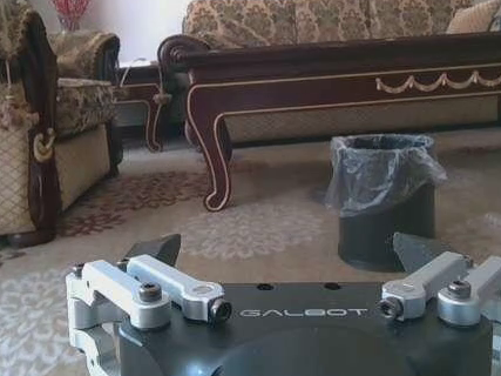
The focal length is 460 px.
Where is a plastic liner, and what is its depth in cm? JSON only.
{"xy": [378, 168], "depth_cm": 93.7}
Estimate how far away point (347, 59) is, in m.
1.446
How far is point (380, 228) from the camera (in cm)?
95.5
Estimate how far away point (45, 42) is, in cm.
122.8
